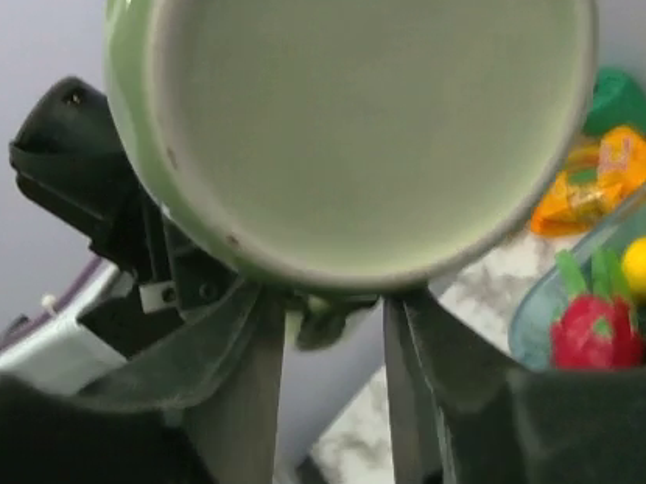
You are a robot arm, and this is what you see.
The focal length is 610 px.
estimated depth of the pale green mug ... 0.11 metres
